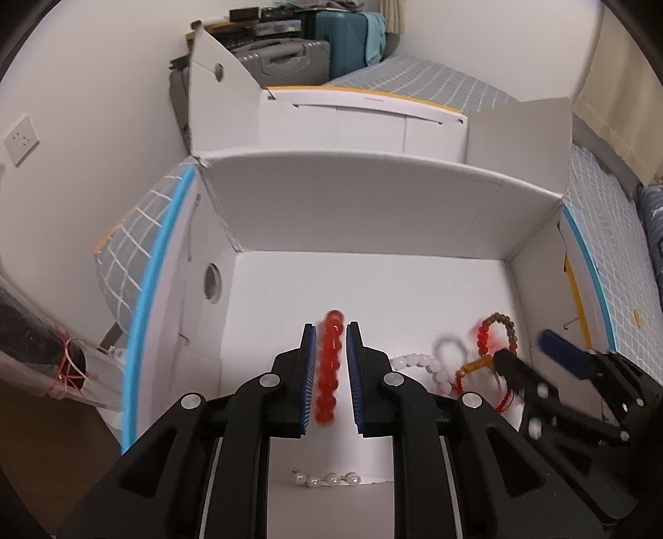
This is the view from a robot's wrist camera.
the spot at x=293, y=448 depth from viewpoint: 17.1 cm
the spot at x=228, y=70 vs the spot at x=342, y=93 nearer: the spot at x=228, y=70
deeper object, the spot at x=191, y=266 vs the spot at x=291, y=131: the spot at x=291, y=131
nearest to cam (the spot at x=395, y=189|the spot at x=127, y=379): the spot at x=127, y=379
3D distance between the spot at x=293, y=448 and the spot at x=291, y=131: 39.5 cm
